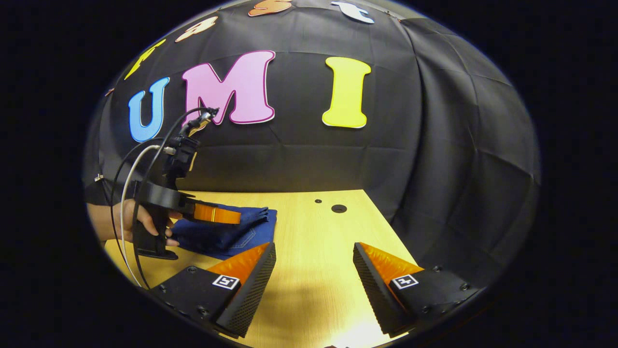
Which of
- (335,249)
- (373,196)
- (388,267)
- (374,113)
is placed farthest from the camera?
(373,196)

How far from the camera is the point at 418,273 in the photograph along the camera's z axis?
0.062 metres

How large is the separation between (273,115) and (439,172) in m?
0.689

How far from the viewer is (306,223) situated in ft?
1.490

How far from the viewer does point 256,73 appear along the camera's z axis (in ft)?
1.222

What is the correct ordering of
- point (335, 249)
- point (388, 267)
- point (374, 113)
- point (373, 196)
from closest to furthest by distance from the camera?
point (388, 267)
point (335, 249)
point (374, 113)
point (373, 196)

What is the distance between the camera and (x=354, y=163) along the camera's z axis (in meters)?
0.582

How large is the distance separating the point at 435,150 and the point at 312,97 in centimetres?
54.6

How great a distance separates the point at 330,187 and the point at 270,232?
0.335 m

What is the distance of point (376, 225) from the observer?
429 millimetres

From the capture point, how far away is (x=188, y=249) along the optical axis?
0.277 metres

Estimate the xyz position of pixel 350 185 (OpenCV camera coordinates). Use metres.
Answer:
(0.168, 0.036, 0.635)

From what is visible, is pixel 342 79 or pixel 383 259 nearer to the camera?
pixel 383 259

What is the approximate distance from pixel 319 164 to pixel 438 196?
0.542 meters

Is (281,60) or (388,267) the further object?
(281,60)

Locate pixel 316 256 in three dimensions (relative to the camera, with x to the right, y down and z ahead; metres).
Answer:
(0.015, 0.214, 0.328)

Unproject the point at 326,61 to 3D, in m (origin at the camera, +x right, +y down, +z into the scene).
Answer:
(0.054, -0.435, 0.373)

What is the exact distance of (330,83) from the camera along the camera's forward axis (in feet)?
1.373

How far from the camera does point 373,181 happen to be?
24.95 inches

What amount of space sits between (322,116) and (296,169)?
0.786 ft

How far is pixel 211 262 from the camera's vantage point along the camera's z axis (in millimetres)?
261

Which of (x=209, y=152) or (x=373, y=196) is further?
(x=373, y=196)

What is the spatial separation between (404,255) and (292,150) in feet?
1.670
